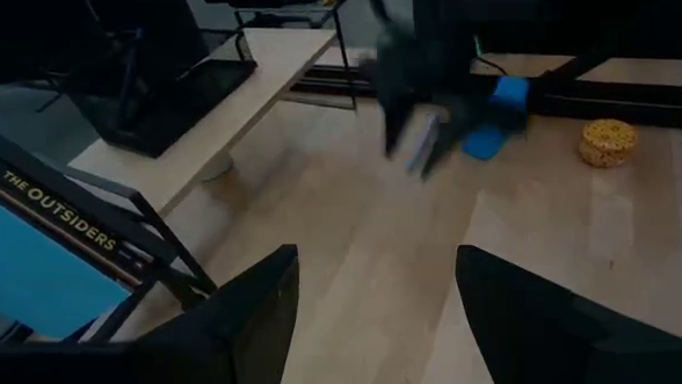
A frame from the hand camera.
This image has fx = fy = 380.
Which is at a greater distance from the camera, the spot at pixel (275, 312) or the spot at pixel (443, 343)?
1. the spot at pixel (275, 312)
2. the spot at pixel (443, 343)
2
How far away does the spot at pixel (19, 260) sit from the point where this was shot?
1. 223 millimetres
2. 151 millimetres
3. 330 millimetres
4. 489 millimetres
3
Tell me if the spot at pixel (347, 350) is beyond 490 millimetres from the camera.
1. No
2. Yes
1
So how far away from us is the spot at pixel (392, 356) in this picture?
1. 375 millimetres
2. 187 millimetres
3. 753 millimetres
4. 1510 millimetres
1
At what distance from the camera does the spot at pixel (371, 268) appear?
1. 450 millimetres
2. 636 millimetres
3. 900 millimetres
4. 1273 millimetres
1
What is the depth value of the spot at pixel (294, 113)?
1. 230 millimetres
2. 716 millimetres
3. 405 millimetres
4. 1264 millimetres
2
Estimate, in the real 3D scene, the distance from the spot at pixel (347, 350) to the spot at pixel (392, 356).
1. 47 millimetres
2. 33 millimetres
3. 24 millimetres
1
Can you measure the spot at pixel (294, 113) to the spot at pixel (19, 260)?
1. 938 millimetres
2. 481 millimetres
2
